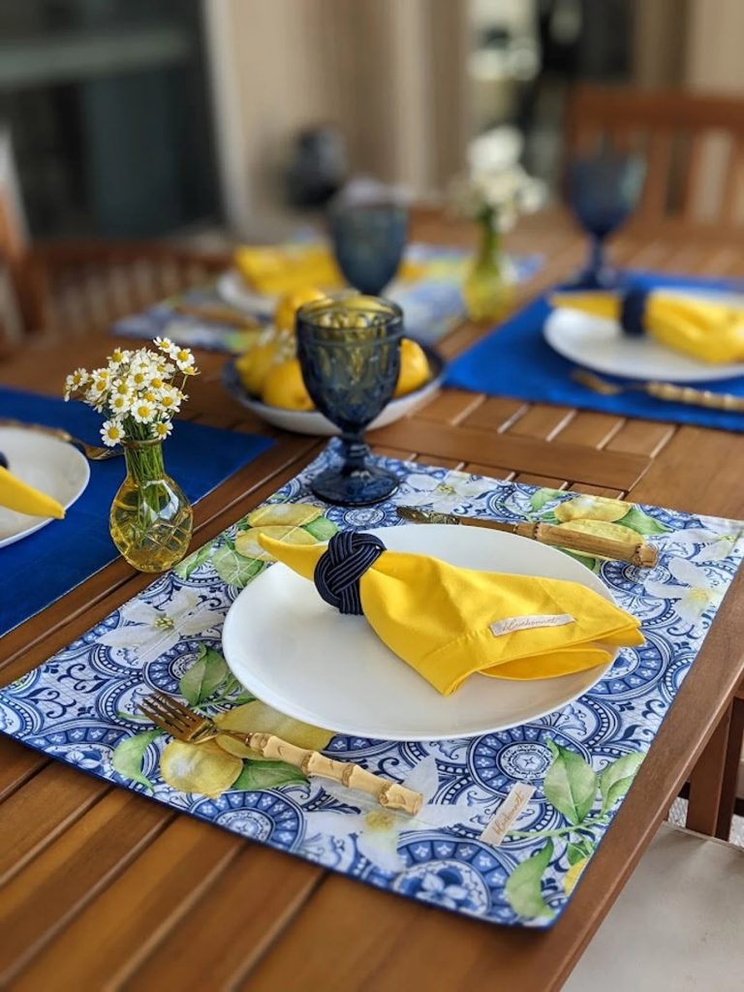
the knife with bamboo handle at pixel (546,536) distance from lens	131 cm.
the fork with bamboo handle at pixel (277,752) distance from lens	110 cm.
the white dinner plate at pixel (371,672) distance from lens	117 cm.
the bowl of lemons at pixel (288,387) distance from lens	154 cm.
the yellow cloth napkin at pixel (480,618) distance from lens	117 cm.
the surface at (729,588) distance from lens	126 cm.
